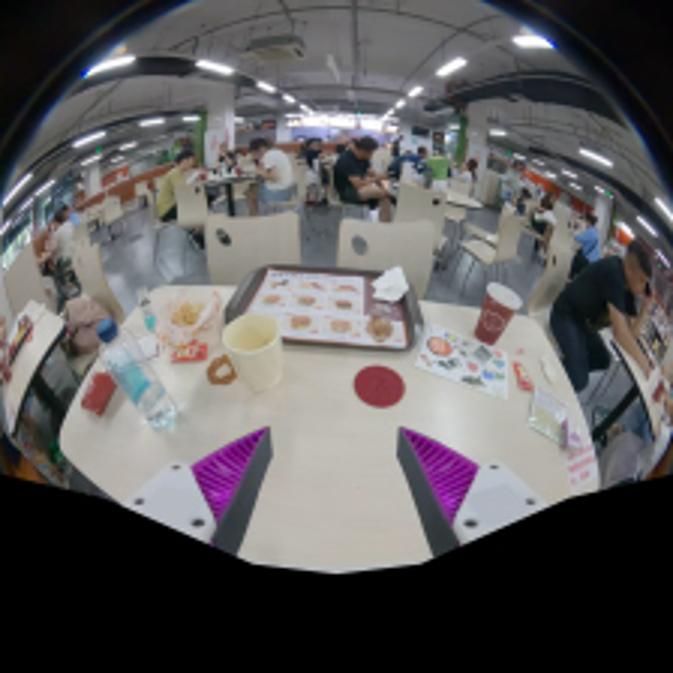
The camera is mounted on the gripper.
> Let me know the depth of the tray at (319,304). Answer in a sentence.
It's 0.60m away.
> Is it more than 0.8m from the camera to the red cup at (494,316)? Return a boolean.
false
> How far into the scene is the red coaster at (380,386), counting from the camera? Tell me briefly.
About 0.45m.
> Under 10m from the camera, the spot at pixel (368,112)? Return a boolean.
true
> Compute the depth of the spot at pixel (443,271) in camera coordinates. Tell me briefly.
Depth: 2.58m.
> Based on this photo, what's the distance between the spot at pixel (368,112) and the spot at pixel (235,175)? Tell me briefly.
Best guess: 5.13m.
